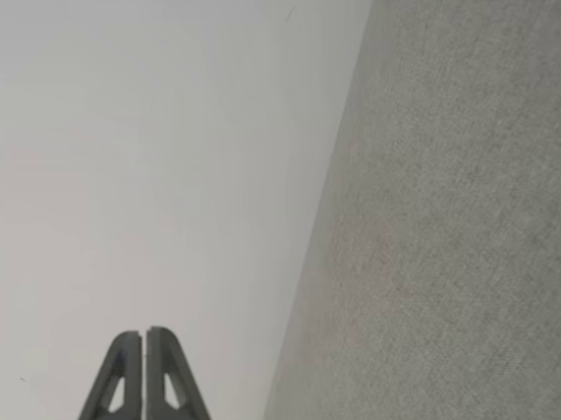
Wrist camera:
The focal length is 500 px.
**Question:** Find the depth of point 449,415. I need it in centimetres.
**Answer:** 21.7 cm

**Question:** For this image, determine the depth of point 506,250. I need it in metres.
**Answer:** 0.203 m

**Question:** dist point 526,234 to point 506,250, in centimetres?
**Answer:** 0.9 cm

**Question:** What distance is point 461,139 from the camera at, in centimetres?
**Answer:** 23.5 cm

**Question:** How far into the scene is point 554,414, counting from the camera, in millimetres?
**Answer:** 178 mm

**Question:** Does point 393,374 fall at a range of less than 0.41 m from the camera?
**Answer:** Yes

